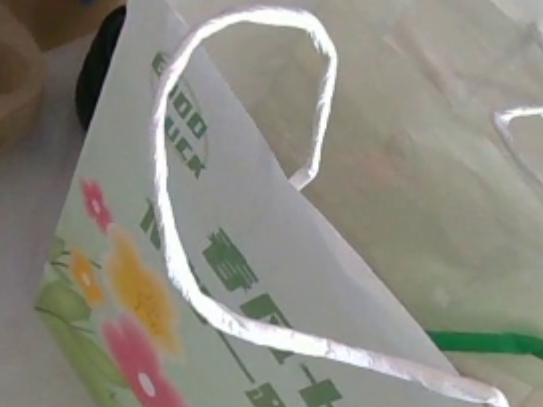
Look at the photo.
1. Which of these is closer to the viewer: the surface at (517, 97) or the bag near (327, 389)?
The bag near (327, 389)
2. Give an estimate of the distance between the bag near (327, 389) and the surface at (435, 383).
4.7 centimetres
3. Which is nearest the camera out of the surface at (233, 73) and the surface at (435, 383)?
The surface at (435, 383)
